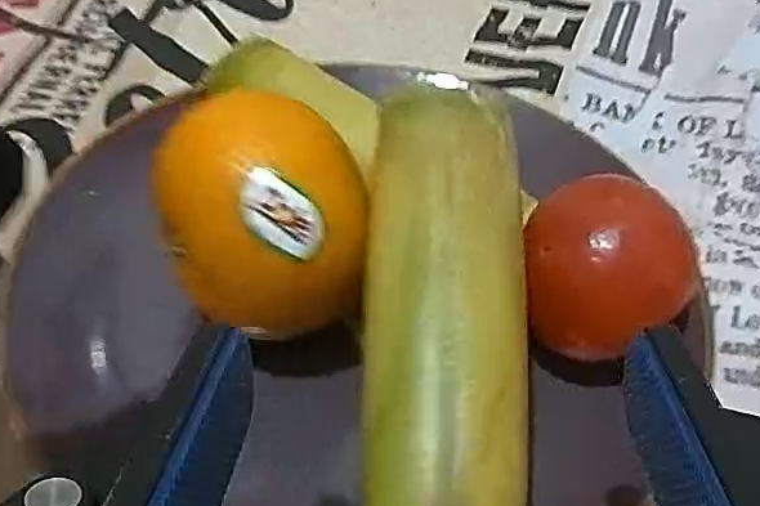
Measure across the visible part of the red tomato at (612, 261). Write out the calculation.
True size ≈ 4.7 cm
Endpoints: (608, 172), (617, 360)
Size in pixels = √((617 - 608)² + (360 - 172)²) = 188 px
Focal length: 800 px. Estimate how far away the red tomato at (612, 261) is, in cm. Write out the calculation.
Depth = focal length × true size / size in pixels = 800 × 4.7 / 188 = 20.0 cm
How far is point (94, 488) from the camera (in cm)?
7.7
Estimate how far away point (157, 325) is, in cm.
20.9
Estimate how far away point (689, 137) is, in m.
0.279
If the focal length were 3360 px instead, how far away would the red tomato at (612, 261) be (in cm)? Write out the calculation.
Depth = focal length × true size / size in pixels = 3360 × 4.7 / 188 = 84.0 cm
